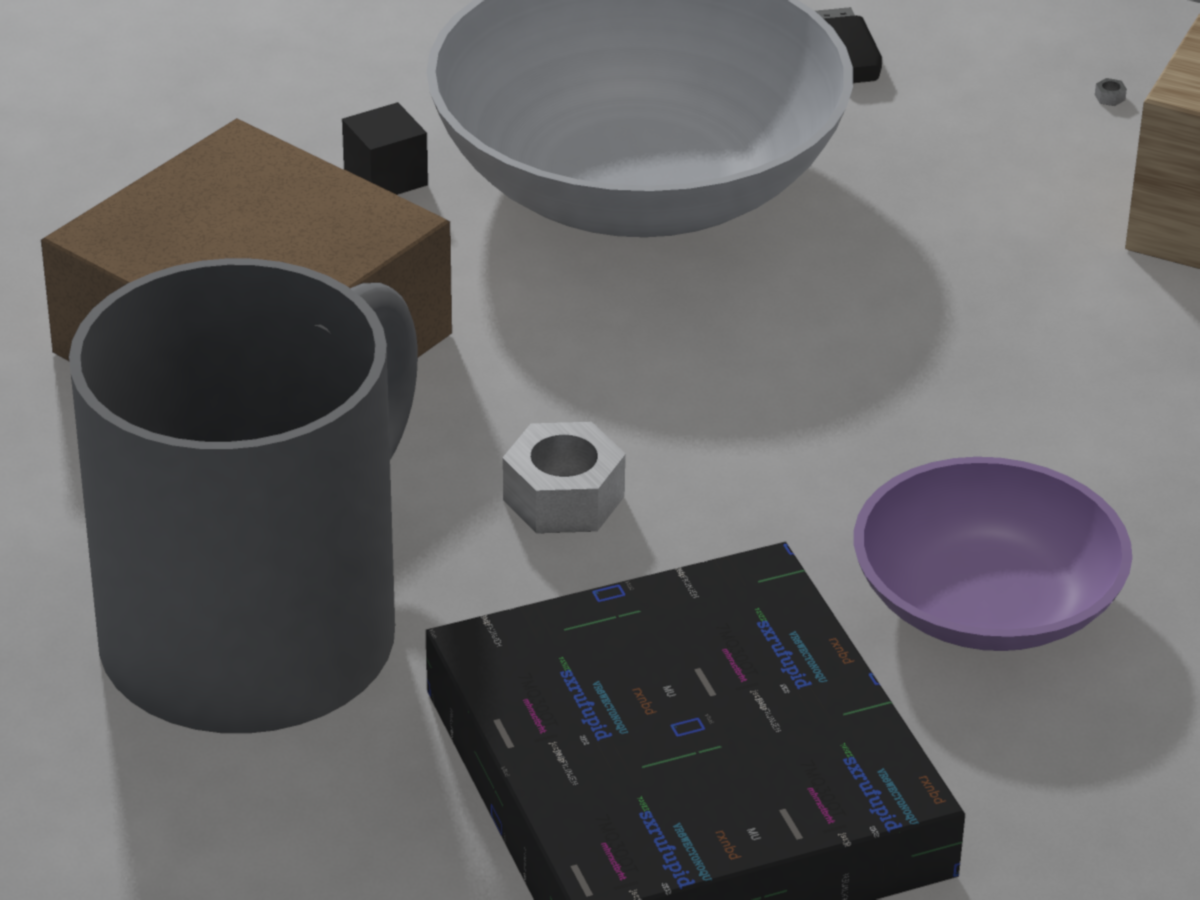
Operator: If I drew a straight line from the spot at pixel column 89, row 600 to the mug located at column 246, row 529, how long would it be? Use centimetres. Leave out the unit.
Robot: 10.7
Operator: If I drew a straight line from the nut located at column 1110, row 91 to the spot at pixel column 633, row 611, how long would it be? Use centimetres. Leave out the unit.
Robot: 34.7
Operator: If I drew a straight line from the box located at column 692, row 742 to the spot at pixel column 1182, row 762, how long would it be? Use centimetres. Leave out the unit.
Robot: 14.2
